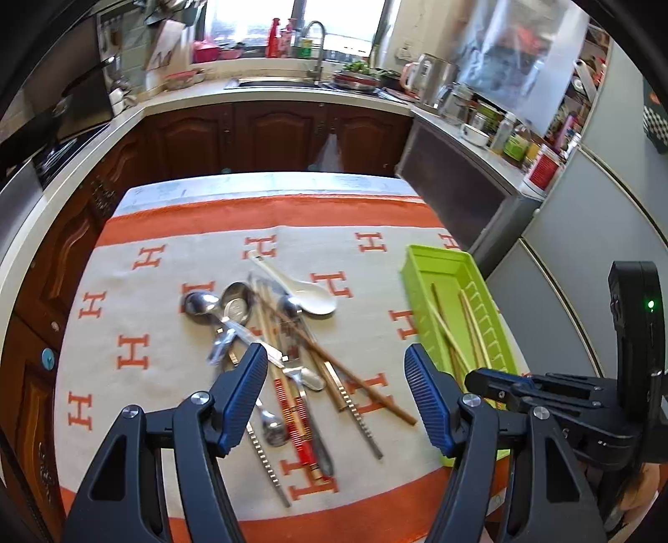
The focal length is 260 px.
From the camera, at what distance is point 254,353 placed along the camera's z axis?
117 millimetres

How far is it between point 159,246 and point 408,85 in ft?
4.392

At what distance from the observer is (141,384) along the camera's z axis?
0.673ft

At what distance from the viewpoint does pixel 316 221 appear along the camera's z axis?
1.369 ft

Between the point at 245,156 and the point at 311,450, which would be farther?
the point at 245,156

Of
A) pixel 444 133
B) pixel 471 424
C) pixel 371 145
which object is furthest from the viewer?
pixel 371 145

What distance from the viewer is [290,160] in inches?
38.20

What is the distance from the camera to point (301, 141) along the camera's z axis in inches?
36.11

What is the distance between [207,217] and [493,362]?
0.486 meters

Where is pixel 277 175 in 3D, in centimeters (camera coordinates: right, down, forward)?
(-11.7, -22.7, 49.8)

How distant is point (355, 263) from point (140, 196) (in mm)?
457

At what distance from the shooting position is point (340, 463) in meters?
0.203

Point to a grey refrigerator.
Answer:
[593, 234]

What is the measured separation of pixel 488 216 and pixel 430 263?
1.538 feet

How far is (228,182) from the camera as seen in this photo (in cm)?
46.0

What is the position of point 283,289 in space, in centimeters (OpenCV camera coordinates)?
(-6.2, 0.7, 32.0)

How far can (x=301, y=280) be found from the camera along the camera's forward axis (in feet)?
1.096

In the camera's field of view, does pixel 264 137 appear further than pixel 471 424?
Yes
